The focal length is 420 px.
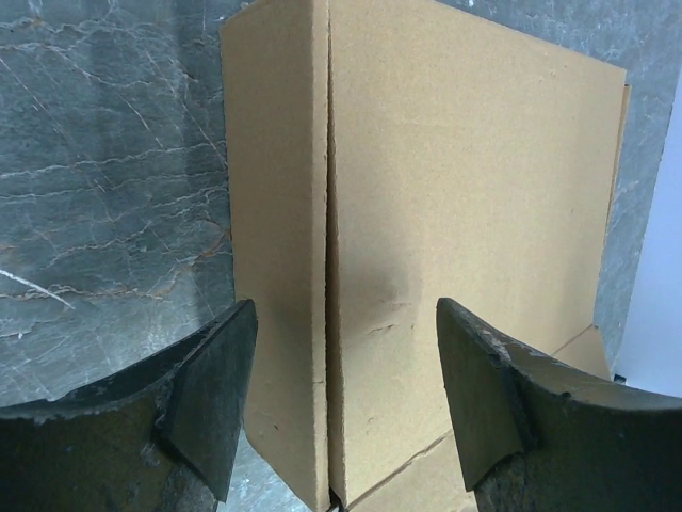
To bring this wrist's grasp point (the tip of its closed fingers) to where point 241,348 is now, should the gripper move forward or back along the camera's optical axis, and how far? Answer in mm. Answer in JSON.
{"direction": "back", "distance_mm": 21}

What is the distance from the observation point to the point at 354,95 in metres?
0.118

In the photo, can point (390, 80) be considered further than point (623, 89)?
No

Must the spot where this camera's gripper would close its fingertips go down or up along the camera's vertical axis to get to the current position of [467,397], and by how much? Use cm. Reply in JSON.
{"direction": "down", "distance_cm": 1.8}

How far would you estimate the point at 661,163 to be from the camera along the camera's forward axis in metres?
0.583

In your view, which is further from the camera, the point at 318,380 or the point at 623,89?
the point at 623,89

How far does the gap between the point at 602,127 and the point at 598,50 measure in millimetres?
176

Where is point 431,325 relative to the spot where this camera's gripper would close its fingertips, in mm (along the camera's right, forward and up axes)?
(36, 17, -9)

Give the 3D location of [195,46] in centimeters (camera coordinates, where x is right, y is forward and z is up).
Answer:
(-5.6, 15.2, 7.7)

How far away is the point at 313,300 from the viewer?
12.7cm

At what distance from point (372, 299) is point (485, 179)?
0.246ft

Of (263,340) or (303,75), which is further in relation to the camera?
(263,340)

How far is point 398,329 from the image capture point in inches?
5.96

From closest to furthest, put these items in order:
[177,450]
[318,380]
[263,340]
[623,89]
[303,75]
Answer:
[177,450]
[303,75]
[318,380]
[263,340]
[623,89]

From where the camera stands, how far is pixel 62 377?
14.6 cm

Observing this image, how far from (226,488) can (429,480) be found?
9.9 centimetres

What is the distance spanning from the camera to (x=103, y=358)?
0.154m

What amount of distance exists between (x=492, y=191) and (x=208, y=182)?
0.389 feet

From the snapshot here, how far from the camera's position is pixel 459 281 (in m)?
0.172

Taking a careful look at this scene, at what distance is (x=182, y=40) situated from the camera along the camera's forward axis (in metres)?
0.149

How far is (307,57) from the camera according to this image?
0.109 meters

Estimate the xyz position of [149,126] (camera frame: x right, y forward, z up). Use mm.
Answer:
(-71, 148, 46)

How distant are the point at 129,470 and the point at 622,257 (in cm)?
63.3

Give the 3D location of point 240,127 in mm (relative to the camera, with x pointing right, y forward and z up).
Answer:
(-37, 142, 44)

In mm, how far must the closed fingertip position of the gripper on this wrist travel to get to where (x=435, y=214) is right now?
49

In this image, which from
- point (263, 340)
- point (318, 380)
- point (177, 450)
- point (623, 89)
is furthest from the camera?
point (623, 89)

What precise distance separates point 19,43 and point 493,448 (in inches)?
6.62
